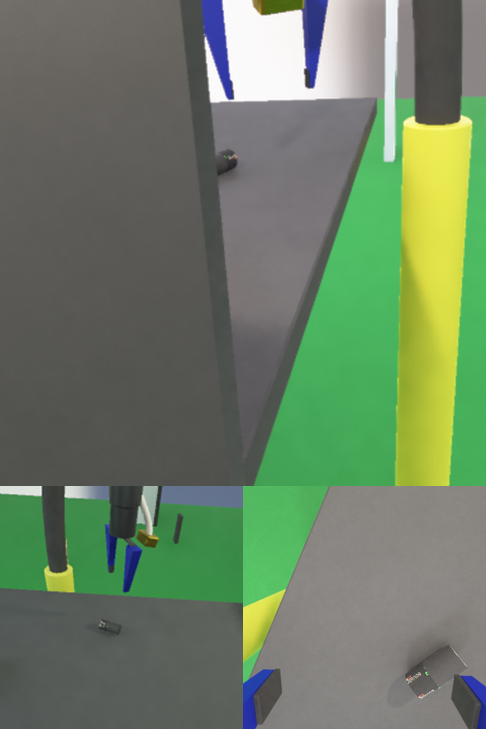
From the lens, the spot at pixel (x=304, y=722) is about 234 mm away.
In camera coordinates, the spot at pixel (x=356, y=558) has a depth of 183 mm.
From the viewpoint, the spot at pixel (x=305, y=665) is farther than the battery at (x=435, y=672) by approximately 33 mm.
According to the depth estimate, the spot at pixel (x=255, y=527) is 907 mm from the camera.
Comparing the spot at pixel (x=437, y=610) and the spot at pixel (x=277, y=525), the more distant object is the spot at pixel (x=277, y=525).
